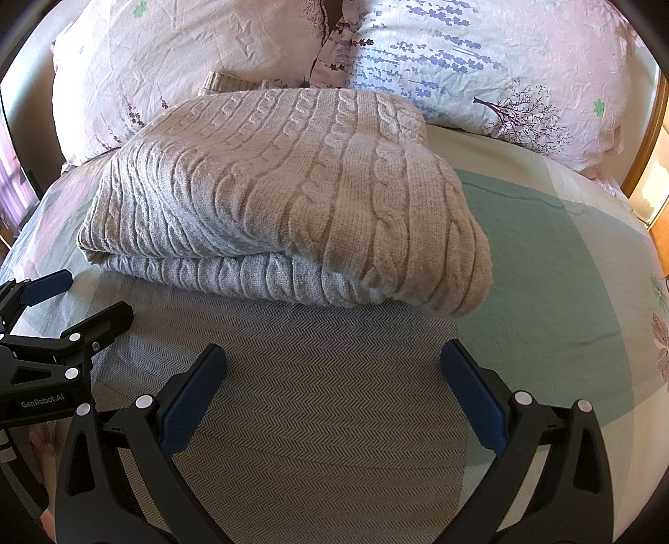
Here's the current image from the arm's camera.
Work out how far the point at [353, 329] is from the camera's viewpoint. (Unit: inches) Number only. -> 5.3
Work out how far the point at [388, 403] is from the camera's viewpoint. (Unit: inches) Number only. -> 4.5
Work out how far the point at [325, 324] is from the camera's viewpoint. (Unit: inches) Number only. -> 5.3
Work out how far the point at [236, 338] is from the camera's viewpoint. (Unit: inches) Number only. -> 5.1
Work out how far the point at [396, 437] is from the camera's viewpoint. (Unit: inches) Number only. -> 4.2
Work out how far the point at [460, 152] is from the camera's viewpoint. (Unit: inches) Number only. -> 8.7
